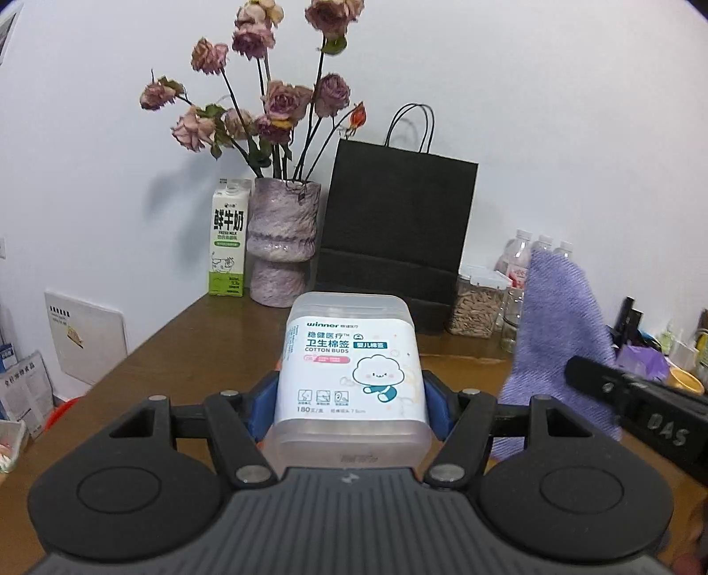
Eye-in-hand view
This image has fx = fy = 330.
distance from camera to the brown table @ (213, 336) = 482 mm
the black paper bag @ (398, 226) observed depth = 567 mm
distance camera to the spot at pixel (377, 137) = 616 mm
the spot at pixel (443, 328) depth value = 611 mm
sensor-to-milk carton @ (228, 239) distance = 605 mm
